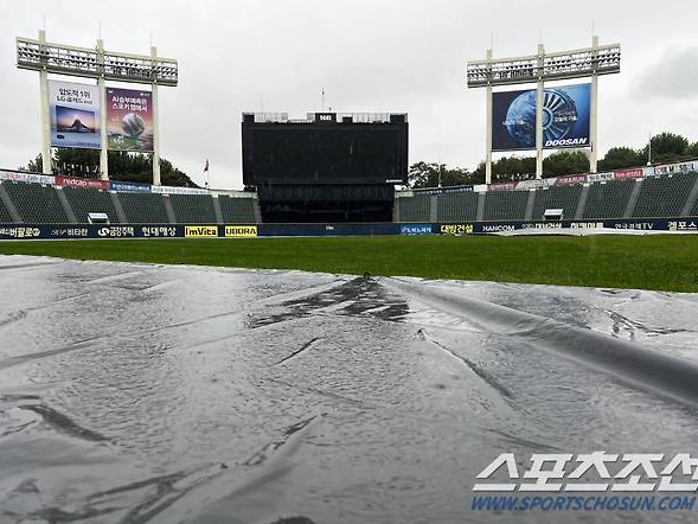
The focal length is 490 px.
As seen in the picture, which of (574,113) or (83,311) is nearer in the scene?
(83,311)

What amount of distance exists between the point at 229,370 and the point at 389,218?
4530cm

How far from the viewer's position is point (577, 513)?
1.07 m

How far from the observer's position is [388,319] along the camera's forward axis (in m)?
3.36

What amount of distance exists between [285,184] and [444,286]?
1557 inches

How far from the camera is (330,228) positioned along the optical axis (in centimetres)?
4126

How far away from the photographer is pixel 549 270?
26.1 feet

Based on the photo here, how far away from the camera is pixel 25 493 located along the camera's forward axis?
1101 millimetres

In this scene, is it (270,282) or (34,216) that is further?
(34,216)

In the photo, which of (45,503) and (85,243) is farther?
(85,243)

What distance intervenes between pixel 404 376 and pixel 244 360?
2.45 ft

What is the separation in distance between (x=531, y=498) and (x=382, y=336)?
5.66 feet

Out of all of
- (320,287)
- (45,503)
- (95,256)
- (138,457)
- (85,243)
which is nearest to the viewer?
(45,503)

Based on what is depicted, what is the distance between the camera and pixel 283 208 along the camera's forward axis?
46289 mm

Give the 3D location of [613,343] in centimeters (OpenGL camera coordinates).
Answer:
(120, -37, -226)

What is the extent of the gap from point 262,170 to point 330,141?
6.28 meters

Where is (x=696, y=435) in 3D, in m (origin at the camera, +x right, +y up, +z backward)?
(0.99, -0.50, -1.43)

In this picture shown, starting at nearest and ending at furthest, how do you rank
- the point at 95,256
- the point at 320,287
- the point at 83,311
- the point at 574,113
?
the point at 83,311 < the point at 320,287 < the point at 95,256 < the point at 574,113

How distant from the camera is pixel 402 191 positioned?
49246mm

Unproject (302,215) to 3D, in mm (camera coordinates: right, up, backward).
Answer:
(-4343, 4383, -46107)

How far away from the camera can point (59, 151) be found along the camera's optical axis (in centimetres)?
7126

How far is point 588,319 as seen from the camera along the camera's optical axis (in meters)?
3.17

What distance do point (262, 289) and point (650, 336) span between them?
128 inches
